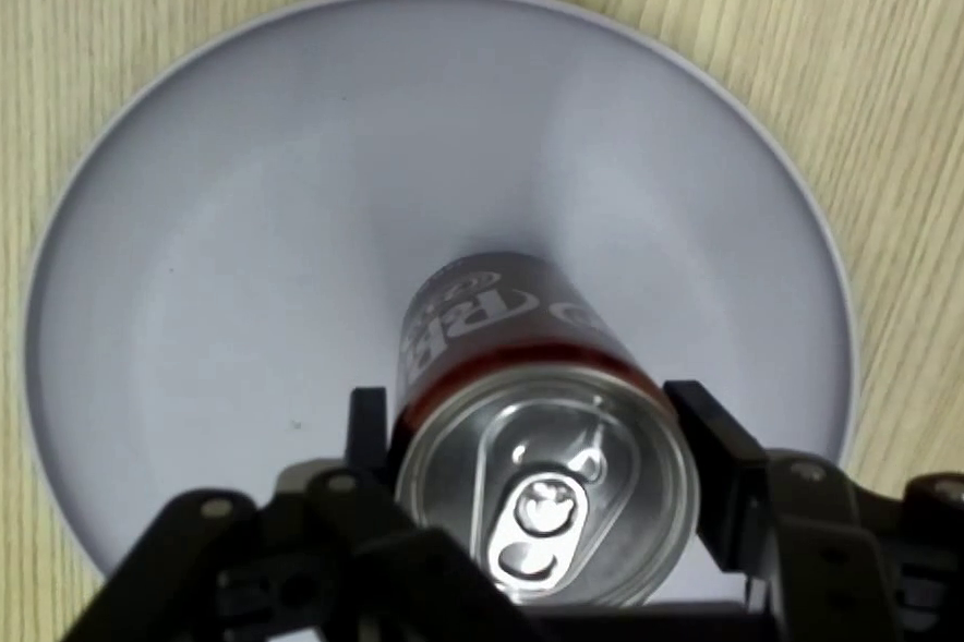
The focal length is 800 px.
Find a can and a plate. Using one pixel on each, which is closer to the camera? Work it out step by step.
Can: at (540, 447), depth ≈ 14.1 cm
Plate: at (413, 125), depth ≈ 23.6 cm
Comparison: 14.1 < 23.6
Closer: can
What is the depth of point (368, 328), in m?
0.261
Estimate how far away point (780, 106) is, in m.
0.230
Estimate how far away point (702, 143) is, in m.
0.227
